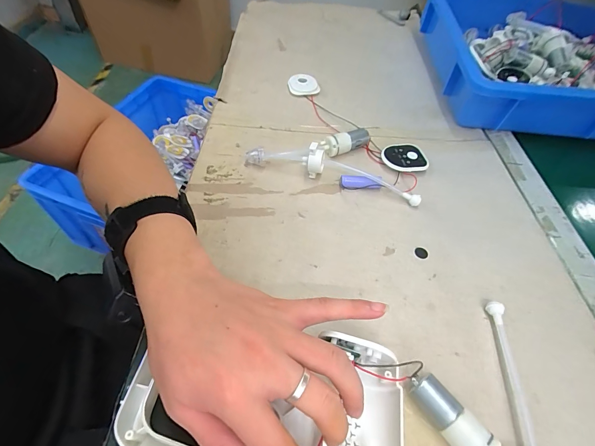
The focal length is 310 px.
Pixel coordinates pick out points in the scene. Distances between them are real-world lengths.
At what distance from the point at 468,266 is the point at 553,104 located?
28.9 cm

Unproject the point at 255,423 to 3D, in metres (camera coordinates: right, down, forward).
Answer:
(-0.022, 0.105, 0.164)

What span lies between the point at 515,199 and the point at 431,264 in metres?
0.17

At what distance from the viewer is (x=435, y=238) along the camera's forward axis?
1.115ft

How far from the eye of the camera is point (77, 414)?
0.28m

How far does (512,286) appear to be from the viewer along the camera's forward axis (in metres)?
0.31

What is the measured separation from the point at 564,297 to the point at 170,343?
35.5cm

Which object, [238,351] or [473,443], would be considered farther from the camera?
[473,443]

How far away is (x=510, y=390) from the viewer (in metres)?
0.25

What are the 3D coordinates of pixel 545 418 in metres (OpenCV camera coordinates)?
(0.191, 0.152, 0.242)

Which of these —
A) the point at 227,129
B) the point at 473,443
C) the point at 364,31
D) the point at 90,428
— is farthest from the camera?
the point at 364,31

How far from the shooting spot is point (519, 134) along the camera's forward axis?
1.595 feet

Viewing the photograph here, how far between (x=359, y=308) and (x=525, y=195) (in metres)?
0.32

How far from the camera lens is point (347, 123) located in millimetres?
457

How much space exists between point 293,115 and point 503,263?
33.9 centimetres

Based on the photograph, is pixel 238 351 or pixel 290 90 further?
pixel 290 90

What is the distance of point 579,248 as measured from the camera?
1.134ft

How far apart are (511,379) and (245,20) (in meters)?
0.80

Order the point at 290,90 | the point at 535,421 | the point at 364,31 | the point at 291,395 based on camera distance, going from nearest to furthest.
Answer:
the point at 291,395
the point at 535,421
the point at 290,90
the point at 364,31

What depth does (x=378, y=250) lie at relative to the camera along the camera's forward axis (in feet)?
1.07

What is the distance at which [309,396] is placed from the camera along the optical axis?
17.0 centimetres

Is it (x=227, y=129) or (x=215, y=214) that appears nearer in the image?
(x=215, y=214)

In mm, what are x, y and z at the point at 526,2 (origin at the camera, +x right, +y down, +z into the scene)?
(484, -466, 661)
